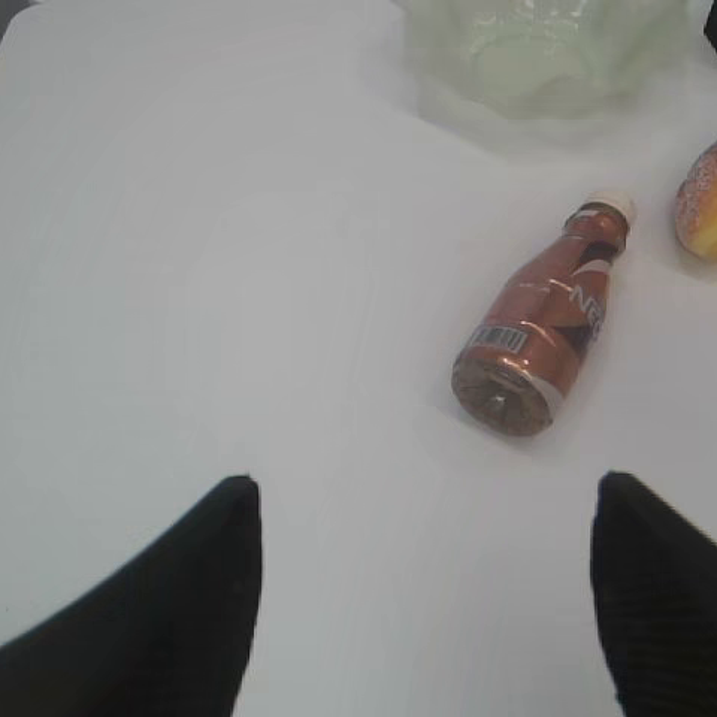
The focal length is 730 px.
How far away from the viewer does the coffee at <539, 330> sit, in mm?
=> about 362 mm
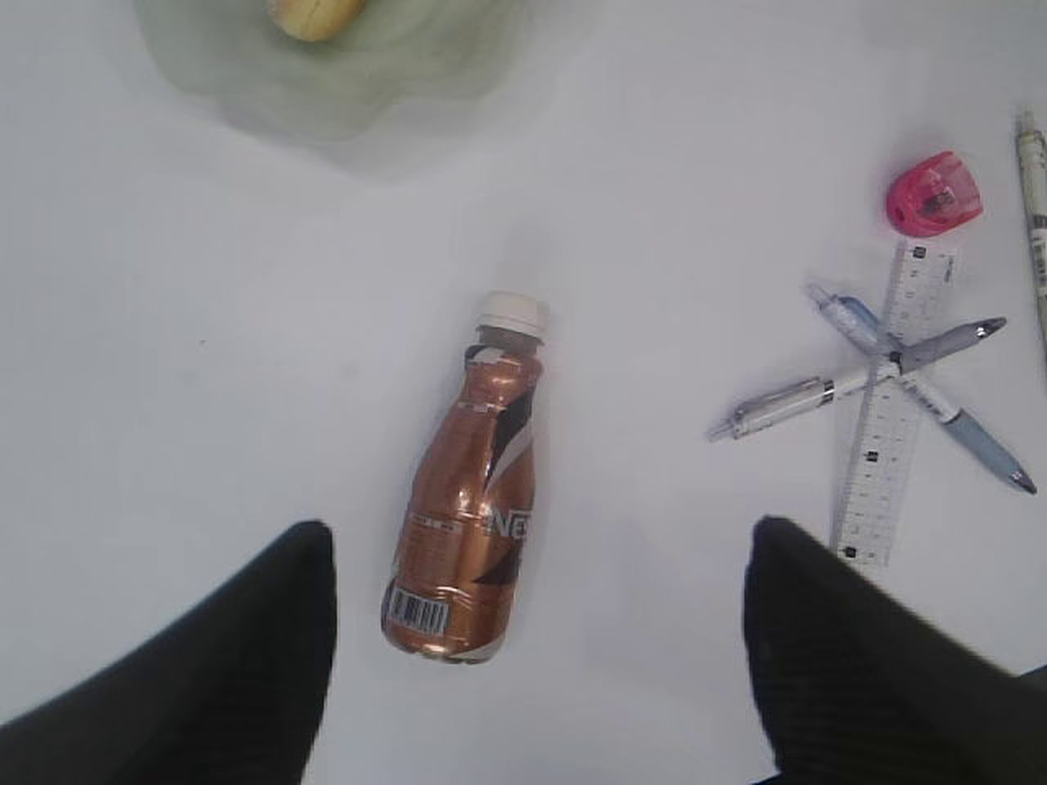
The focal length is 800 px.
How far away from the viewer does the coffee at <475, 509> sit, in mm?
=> about 350 mm
